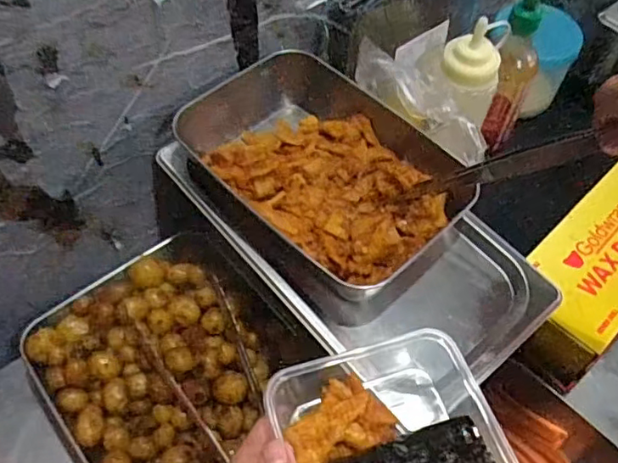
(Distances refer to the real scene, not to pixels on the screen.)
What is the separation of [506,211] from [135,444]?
453 mm

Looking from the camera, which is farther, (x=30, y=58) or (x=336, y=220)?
(x=336, y=220)

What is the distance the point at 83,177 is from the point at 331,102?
0.23 m

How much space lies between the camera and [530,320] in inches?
16.98

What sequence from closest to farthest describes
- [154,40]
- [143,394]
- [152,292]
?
[154,40] → [143,394] → [152,292]

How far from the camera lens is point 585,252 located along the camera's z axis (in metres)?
0.51

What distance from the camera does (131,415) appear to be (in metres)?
0.49

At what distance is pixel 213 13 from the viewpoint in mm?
461

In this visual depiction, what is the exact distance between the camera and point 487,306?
0.44 meters

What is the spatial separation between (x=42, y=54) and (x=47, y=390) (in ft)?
0.92

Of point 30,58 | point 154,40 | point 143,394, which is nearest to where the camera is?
point 30,58

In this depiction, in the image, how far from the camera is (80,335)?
0.53m

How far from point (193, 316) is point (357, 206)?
186mm

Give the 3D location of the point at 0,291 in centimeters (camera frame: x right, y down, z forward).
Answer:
(-25.8, 5.0, 50.3)

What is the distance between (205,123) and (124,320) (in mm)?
186

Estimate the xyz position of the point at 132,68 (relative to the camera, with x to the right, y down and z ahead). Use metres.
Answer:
(-0.132, -0.122, 0.442)

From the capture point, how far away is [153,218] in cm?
56.5

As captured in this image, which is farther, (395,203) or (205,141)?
(205,141)

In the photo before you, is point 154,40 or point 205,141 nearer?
point 154,40

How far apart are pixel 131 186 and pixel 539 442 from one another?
1.372 feet

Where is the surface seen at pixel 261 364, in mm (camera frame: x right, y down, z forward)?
(-41, 116, 507)

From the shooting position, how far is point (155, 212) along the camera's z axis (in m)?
0.56

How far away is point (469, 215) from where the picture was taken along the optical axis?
1.548 ft
